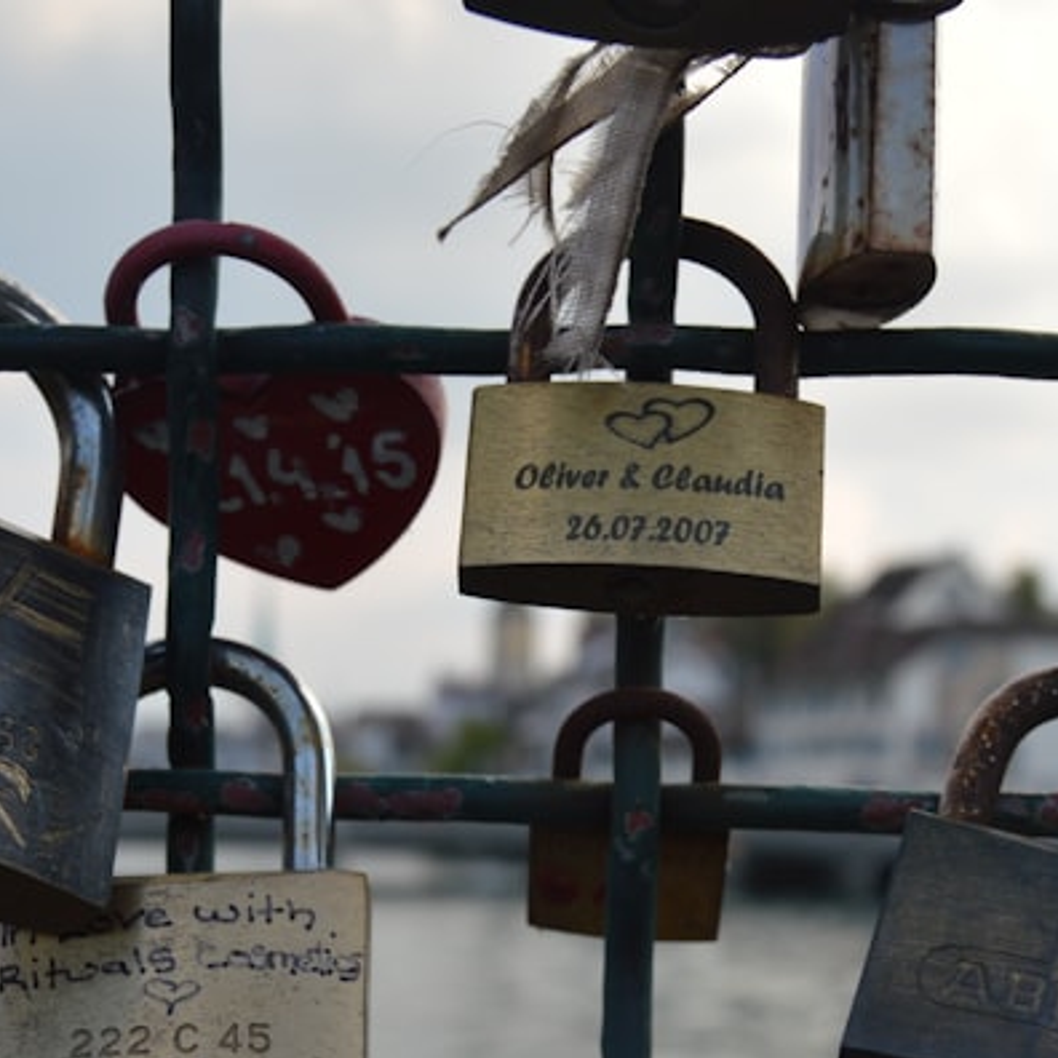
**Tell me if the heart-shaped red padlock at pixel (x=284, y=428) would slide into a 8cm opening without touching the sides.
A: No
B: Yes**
B

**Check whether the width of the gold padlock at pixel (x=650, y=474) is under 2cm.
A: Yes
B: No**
B

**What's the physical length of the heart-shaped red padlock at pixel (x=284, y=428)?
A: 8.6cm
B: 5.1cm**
B

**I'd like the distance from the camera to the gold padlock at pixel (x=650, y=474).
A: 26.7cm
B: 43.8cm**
B

